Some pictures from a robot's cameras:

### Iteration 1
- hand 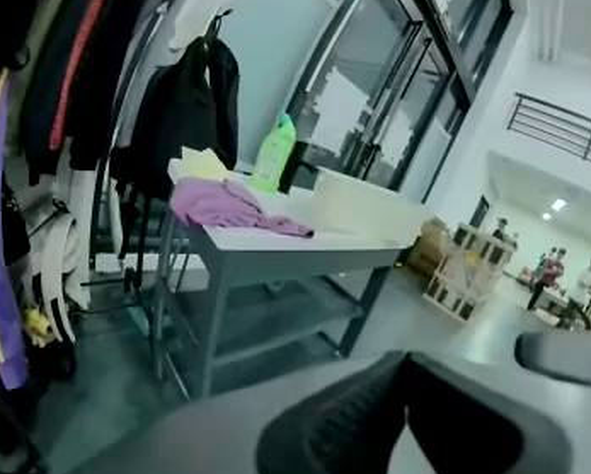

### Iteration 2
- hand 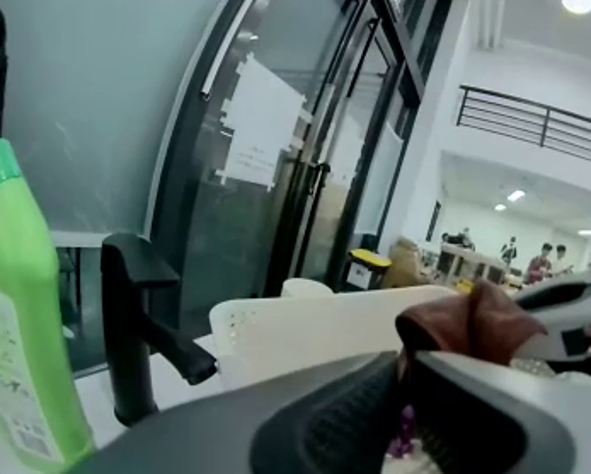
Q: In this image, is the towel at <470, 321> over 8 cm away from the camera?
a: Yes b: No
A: a
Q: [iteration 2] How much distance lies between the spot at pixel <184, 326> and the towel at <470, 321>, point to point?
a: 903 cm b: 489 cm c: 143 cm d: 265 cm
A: c
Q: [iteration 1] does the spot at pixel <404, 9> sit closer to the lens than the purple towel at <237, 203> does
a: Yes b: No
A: b
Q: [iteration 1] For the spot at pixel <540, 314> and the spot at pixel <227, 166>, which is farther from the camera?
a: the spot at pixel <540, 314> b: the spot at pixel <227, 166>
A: a
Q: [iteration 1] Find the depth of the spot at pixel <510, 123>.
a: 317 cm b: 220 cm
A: a
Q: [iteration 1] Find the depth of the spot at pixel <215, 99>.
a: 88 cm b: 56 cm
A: a
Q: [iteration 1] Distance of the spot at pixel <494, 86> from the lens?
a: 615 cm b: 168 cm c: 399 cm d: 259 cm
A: d
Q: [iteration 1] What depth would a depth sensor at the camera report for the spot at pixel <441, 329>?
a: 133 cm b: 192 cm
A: b
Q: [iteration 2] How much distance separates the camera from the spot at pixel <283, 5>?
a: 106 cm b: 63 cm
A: a
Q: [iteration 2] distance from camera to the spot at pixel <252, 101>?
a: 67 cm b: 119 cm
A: b
